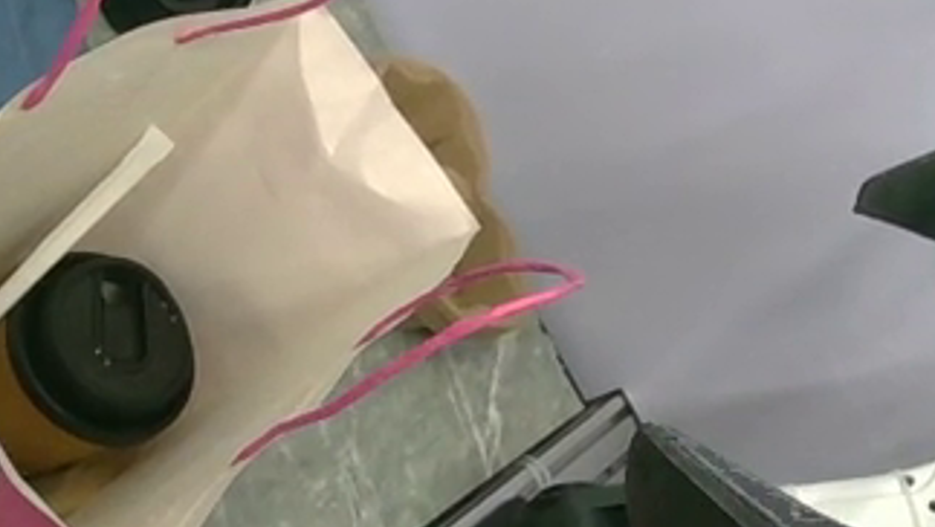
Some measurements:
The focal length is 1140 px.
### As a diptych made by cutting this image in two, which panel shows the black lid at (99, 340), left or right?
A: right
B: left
B

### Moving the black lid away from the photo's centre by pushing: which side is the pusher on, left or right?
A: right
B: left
A

